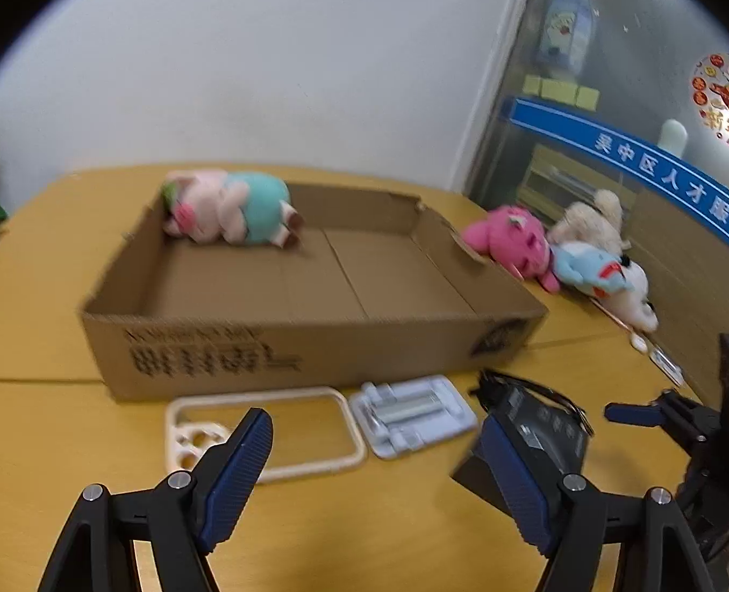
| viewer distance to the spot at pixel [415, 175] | 107 cm |
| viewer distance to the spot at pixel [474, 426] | 27 cm |
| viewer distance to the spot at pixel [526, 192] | 97 cm |
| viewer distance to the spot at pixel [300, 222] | 43 cm |
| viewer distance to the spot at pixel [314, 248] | 48 cm |
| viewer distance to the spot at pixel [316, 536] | 17 cm |
